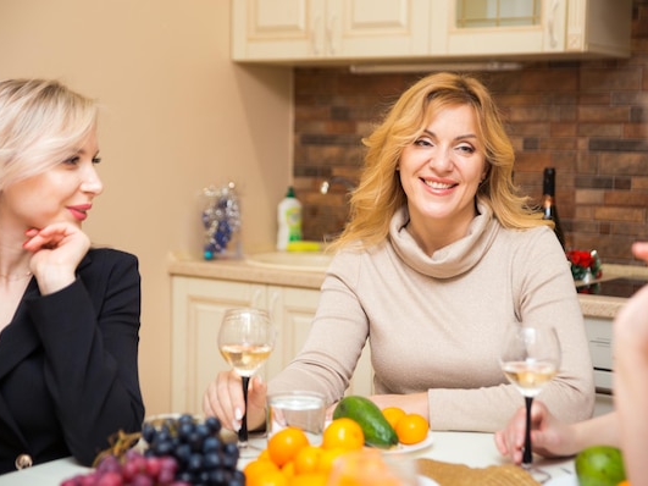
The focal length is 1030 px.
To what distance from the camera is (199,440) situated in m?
1.26

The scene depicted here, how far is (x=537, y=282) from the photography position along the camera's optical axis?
6.78 ft

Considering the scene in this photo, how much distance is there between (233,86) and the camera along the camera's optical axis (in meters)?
3.93

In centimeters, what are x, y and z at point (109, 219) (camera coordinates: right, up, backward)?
(-71, 8, -343)

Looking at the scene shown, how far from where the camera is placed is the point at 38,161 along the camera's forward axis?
1867mm

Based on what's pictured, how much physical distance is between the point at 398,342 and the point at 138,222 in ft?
5.34

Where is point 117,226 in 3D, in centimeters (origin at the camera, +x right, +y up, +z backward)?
(-69, 6, -347)

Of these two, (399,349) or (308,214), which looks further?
(308,214)

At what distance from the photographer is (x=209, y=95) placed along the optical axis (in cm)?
382

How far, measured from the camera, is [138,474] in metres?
1.19

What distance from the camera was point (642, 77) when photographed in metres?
3.41

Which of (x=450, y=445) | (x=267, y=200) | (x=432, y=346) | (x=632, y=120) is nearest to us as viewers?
(x=450, y=445)

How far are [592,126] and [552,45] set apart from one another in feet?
1.44

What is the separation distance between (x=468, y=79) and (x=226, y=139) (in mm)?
1779

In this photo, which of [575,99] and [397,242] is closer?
[397,242]

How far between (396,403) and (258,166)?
231 cm

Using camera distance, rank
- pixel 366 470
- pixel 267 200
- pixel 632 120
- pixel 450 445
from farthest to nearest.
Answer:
pixel 267 200, pixel 632 120, pixel 450 445, pixel 366 470

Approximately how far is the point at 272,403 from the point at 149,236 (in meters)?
2.15

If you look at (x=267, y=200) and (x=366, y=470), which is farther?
(x=267, y=200)

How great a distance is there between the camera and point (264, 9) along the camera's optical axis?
3823 millimetres

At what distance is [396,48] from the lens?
11.6 ft

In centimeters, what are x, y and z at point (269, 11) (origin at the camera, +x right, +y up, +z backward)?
(-20, 85, -381)

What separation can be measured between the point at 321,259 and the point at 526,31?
3.79 feet
